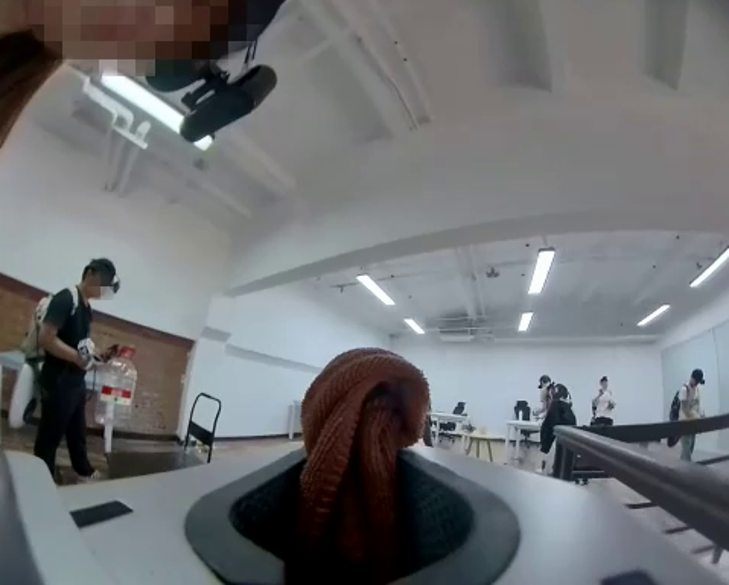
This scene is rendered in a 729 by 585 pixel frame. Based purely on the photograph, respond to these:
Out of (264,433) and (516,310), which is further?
(516,310)

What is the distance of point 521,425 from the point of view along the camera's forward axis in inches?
142.08

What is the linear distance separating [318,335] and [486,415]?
464.5 cm

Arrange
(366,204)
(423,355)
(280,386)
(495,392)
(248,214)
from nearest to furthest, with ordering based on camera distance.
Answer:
(366,204), (248,214), (280,386), (495,392), (423,355)

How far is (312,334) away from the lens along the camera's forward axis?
4.85 meters

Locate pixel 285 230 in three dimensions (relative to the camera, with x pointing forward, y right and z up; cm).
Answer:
(260.6, -91.1, 73.6)

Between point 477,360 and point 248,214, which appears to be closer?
point 248,214

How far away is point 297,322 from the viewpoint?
4556 mm

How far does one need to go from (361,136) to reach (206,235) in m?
2.71

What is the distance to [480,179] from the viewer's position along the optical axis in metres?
1.51

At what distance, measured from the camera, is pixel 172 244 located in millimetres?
2771

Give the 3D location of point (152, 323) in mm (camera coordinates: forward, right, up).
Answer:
(2417, -2855, -320)

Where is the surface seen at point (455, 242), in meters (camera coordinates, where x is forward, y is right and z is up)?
(1.600, 0.646, 0.362)

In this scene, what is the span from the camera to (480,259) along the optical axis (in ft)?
12.89

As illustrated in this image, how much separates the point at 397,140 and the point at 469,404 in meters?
5.90

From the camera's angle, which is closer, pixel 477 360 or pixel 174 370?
pixel 174 370

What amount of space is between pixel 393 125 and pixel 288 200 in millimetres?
1531

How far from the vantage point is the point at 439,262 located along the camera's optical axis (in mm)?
4060

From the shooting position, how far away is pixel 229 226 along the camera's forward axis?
11.429 feet

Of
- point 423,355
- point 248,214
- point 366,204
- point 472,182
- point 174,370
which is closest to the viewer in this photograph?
point 472,182

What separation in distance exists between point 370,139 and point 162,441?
4.71 m

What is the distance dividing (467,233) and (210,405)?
386.3 cm

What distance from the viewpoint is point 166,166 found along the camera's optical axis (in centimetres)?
239.2
